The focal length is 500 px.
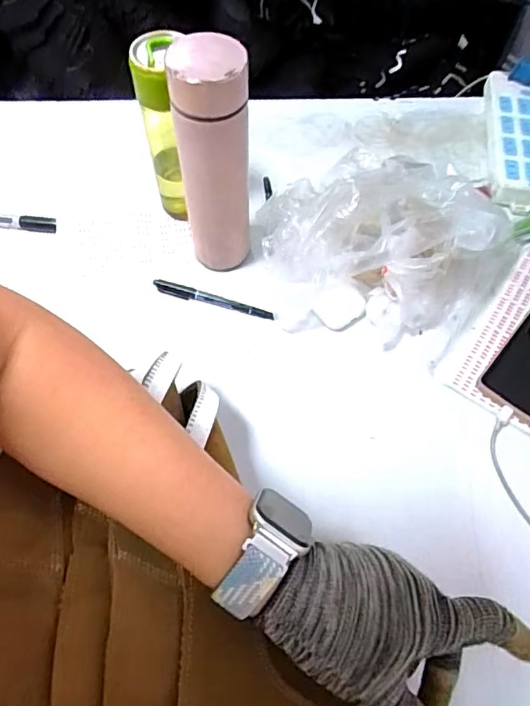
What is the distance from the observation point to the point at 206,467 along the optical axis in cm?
28.9

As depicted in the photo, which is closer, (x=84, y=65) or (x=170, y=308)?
(x=170, y=308)

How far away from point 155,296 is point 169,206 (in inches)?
4.74

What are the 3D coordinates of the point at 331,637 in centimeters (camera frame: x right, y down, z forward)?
(3.5, 15.0, 26.2)

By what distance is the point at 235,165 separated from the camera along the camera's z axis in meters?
0.429

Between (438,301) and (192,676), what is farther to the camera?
(438,301)

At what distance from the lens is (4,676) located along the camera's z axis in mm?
280

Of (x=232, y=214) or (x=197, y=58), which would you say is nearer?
(x=197, y=58)

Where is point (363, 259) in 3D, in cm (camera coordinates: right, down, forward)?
(9.4, -9.0, 47.7)

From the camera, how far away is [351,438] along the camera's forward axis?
18.84 inches

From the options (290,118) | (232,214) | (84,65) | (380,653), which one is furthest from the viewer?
(84,65)

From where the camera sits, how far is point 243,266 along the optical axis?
0.575 meters

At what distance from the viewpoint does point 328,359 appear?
0.523 meters

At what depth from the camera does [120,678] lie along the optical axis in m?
0.280

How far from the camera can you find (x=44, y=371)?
26.0 centimetres

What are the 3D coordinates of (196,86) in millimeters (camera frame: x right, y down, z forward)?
(-51, -198, 369)

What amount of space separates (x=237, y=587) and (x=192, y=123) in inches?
13.20

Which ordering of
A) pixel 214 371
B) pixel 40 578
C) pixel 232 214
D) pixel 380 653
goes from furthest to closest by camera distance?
pixel 214 371, pixel 232 214, pixel 40 578, pixel 380 653

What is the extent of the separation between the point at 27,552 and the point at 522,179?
0.650 metres

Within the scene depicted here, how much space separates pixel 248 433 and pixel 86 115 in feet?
1.726

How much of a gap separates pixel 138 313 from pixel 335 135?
394 mm

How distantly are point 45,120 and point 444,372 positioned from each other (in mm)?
630

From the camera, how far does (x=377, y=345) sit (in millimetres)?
534
